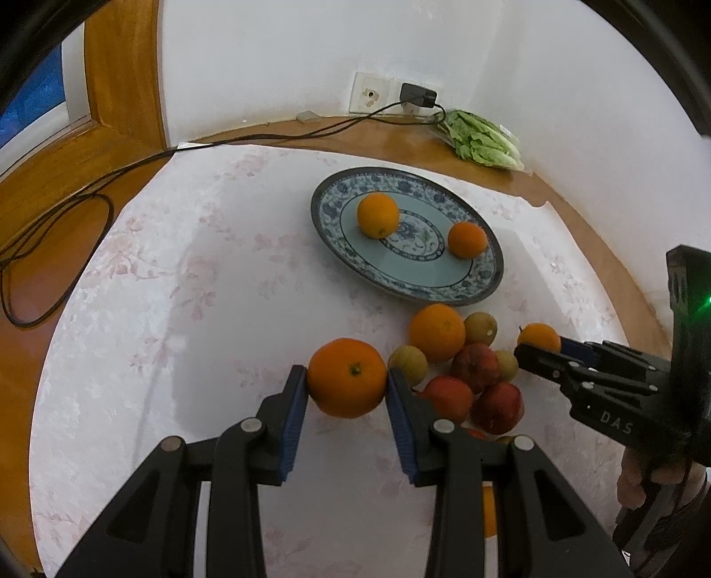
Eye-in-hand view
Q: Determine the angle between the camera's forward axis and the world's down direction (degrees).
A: Roughly 40 degrees.
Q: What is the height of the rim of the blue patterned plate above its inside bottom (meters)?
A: Roughly 0.014 m.
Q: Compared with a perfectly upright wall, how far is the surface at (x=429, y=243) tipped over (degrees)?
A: Roughly 89 degrees.
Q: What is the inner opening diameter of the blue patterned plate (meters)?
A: Roughly 0.163 m.
